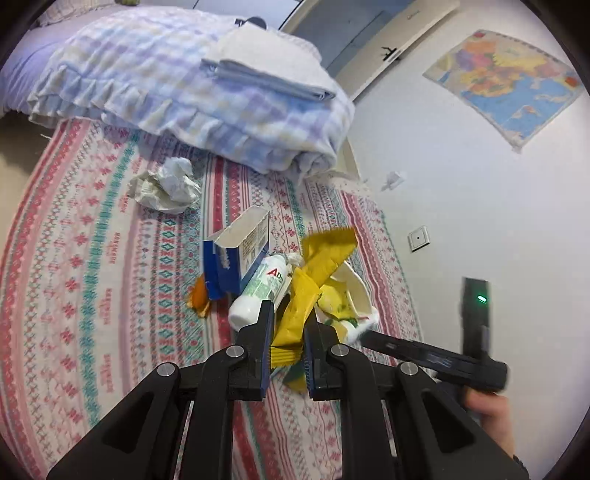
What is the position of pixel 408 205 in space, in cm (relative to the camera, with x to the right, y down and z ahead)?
(56.3, -20.4, 94.7)

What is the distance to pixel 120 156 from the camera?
255 mm

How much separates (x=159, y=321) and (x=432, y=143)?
4.197 feet

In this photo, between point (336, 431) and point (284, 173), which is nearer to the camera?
point (336, 431)

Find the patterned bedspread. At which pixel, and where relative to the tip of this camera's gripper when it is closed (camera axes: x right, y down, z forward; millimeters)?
(111, 258), offset (-203, -24, 70)

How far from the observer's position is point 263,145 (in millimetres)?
332

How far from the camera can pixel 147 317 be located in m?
0.200

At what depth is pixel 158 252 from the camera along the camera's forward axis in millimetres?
241

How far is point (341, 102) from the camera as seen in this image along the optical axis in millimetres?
335

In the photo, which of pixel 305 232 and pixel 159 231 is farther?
pixel 305 232

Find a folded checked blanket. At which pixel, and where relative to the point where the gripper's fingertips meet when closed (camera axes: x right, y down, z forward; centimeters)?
(207,92), offset (-12.1, -26.7, 13.1)

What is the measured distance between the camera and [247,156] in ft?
1.142

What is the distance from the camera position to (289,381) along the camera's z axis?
251 millimetres

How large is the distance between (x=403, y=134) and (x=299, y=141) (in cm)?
115.3

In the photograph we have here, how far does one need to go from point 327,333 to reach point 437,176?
1.062 m

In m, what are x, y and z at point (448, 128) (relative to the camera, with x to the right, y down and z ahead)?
(0.812, -0.609, 0.811)

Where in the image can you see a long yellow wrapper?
(313,281)

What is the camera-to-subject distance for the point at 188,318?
227mm

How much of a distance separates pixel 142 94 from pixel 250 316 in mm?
349

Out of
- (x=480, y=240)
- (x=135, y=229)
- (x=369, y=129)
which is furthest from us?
(x=369, y=129)

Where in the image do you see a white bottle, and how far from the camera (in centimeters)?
[258,292], 22.5 centimeters

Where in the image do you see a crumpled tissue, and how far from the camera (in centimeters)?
(166, 184), 23.4 centimeters
